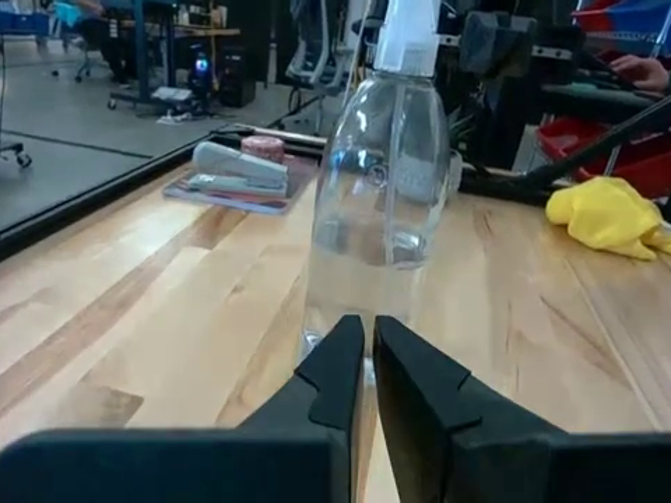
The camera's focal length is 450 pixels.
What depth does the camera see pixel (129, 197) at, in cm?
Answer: From the viewpoint of this photo, pixel (129, 197) is 53.0 centimetres away.
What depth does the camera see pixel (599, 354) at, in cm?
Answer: From the viewpoint of this photo, pixel (599, 354) is 36.1 centimetres away.
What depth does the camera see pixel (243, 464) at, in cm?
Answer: From the viewpoint of this photo, pixel (243, 464) is 3.5 centimetres away.
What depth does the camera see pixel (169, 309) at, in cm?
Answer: From the viewpoint of this photo, pixel (169, 309) is 35.4 centimetres away.
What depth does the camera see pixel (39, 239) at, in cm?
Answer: From the viewpoint of this photo, pixel (39, 239) is 42.3 centimetres away.
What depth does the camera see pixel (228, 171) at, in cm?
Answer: From the viewpoint of this photo, pixel (228, 171) is 57.3 centimetres away.
